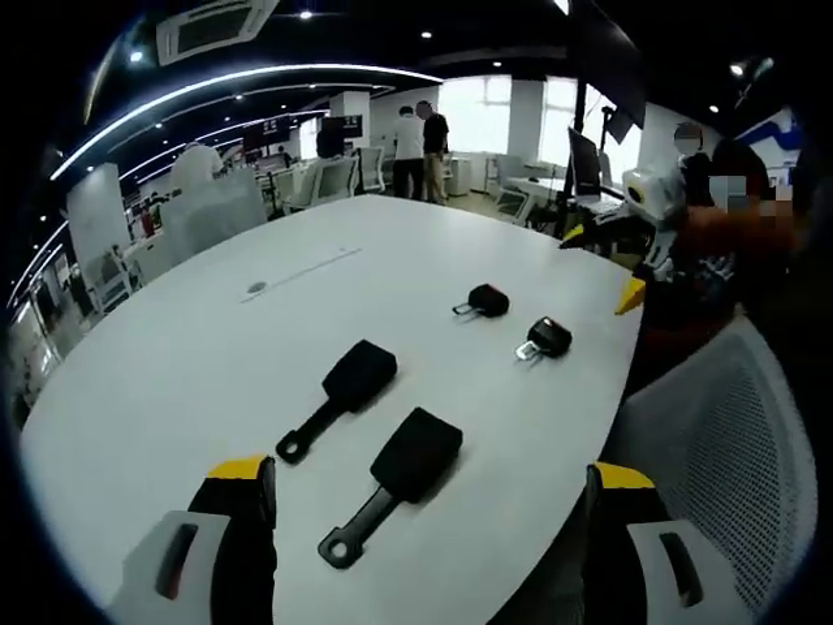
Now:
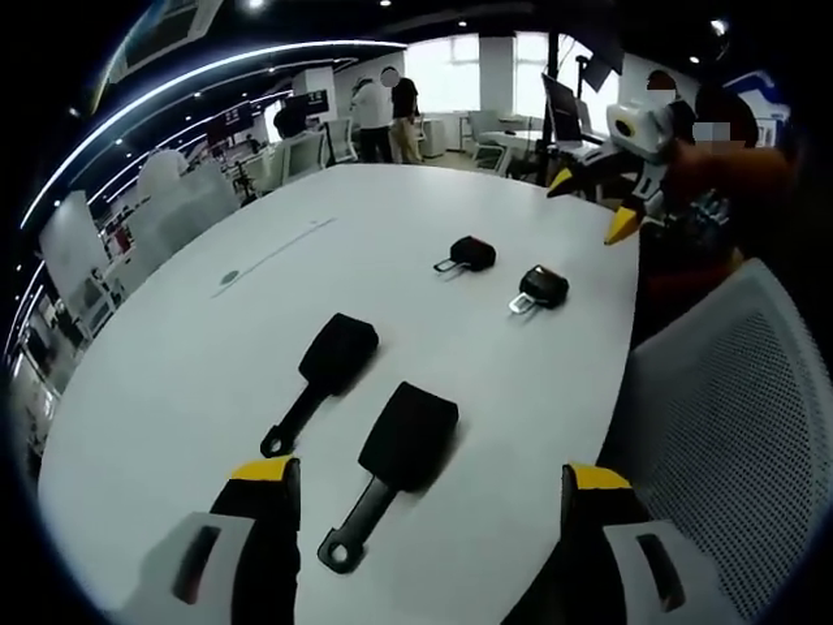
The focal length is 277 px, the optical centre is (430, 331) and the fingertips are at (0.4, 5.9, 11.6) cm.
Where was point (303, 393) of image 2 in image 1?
[323, 406]
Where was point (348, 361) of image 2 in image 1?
[368, 383]
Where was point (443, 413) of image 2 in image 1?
[449, 438]
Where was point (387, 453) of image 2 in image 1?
[396, 467]
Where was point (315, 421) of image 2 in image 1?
[331, 431]
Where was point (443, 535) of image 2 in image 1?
[438, 545]
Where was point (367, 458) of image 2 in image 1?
[378, 469]
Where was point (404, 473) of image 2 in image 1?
[409, 485]
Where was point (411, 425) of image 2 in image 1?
[421, 445]
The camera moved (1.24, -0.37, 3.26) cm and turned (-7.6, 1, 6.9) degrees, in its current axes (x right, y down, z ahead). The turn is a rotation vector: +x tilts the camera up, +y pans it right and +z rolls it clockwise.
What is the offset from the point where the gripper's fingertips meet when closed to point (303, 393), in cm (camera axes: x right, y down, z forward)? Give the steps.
In image 1: (323, 406)
Lens distortion: too large to triangulate
Estimated depth ≈ 23.1 cm
Right of the camera ≈ -11.6 cm
Down from the camera ≈ 5.7 cm
Offset = (right, down, depth) - fingertips = (-11.6, 5.7, 23.1) - (0.4, 5.9, 11.6) = (-12.0, -0.2, 11.5) cm
Is that point where the fingertips would close? no
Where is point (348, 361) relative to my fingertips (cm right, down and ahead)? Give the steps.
In image 1: (368, 383)
Lens distortion: too large to triangulate
Estimated depth ≈ 24.5 cm
Right of the camera ≈ -7.5 cm
Down from the camera ≈ 2.8 cm
Offset = (right, down, depth) - fingertips = (-7.5, 2.8, 24.5) - (0.4, 5.9, 11.6) = (-7.9, -3.1, 12.9) cm
Is that point where the fingertips would close? no
